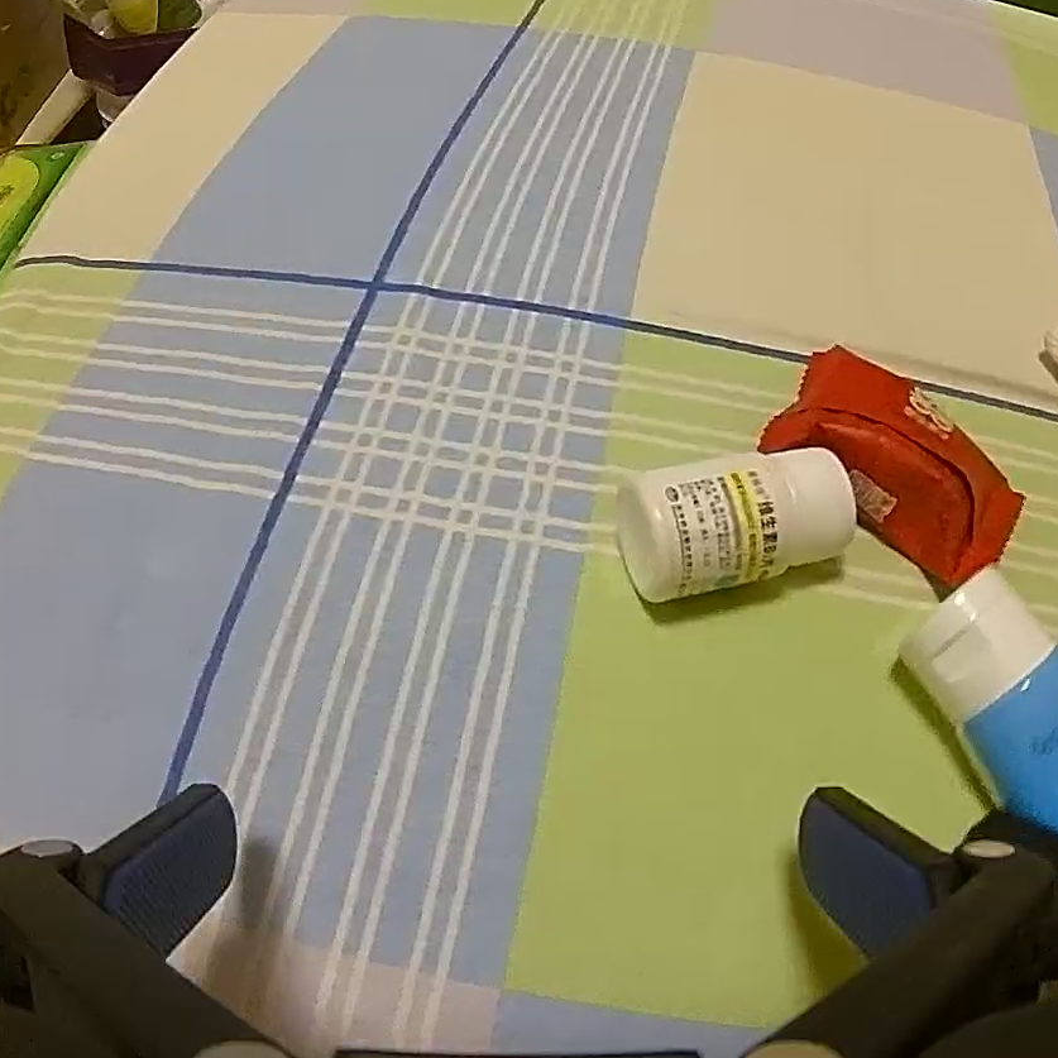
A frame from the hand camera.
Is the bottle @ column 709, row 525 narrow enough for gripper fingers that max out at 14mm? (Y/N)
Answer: N
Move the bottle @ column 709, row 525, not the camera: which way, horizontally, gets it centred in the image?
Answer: Left
